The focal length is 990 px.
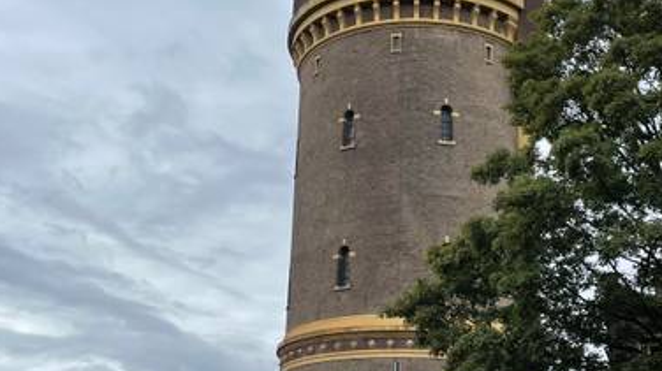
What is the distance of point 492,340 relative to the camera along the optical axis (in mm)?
17852

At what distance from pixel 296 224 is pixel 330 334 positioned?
5.49m

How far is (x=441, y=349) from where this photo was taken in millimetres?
20281

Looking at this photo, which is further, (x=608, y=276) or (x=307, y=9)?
(x=307, y=9)

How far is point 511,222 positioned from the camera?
17.7m

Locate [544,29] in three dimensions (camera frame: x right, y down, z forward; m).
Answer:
(4.69, -3.43, 21.61)

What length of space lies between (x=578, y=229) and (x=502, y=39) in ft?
72.7

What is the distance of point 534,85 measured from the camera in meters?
20.3

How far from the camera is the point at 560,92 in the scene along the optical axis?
19.3m

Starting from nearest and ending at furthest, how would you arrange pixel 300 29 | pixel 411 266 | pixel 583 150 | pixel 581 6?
pixel 583 150 < pixel 581 6 < pixel 411 266 < pixel 300 29

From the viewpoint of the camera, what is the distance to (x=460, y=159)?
1410 inches

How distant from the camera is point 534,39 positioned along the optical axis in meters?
21.1

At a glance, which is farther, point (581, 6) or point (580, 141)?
point (581, 6)

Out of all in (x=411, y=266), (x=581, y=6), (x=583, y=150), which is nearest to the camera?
(x=583, y=150)

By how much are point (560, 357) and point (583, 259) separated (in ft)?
6.05

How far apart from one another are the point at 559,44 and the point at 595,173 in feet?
13.7

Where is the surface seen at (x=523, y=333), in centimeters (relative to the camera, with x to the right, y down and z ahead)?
(340, 260, 1742)

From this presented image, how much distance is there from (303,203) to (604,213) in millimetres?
21191

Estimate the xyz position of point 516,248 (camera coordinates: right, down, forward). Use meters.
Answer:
(3.30, 1.12, 17.55)

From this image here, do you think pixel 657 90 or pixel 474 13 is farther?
pixel 474 13

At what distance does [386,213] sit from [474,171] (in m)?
13.4

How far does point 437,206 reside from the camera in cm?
3492

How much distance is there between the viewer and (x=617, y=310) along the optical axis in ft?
57.9
